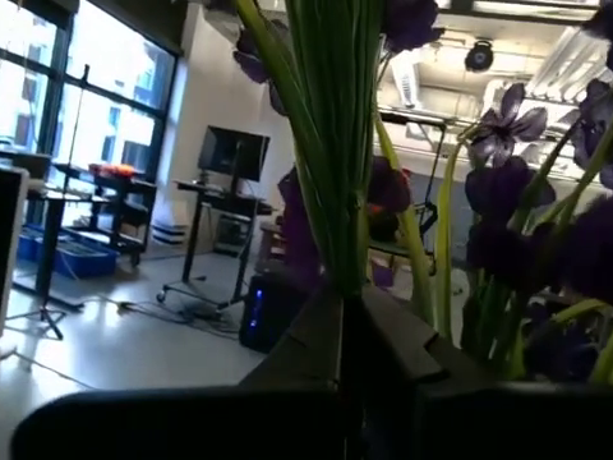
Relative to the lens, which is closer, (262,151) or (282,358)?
(282,358)

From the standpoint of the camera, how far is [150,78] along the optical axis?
4.750 metres

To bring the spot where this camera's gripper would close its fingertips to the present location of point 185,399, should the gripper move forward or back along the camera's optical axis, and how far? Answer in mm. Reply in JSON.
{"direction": "back", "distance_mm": 73}

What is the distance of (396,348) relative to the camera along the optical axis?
2.77 inches

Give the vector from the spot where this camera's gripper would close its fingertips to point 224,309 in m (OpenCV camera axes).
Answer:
(-0.689, 0.639, 3.316)

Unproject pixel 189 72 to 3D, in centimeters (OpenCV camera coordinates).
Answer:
(-132.6, -179.3, 472.7)

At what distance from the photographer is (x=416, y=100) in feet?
17.164

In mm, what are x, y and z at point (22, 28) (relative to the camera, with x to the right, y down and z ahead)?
(-2398, -1697, 3528)

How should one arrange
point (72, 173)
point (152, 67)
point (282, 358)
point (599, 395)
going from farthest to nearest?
point (152, 67), point (72, 173), point (282, 358), point (599, 395)

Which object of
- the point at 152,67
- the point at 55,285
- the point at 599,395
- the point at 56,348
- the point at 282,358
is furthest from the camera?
the point at 152,67

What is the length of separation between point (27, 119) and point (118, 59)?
3.745ft

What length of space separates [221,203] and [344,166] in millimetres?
3358

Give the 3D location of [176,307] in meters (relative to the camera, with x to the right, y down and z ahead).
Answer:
(-1.014, 0.606, 3.266)

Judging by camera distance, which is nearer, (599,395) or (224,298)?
(599,395)

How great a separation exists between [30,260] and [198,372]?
183.3 centimetres

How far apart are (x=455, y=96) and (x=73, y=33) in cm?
425.2

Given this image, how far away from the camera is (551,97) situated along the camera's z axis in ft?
15.372

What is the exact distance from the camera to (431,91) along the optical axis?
204.44 inches

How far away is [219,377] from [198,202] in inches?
61.94

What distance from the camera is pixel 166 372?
231.8 centimetres

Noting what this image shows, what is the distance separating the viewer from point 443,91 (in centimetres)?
516.6

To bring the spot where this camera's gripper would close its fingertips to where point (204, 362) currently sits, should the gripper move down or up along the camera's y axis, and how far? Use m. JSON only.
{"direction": "down", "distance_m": 0.791}

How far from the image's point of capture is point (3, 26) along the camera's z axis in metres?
3.405

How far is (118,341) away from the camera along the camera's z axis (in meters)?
2.519

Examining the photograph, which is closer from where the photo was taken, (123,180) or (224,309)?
(224,309)

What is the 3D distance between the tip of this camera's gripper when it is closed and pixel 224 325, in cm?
320.9

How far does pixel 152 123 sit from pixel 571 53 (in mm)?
4434
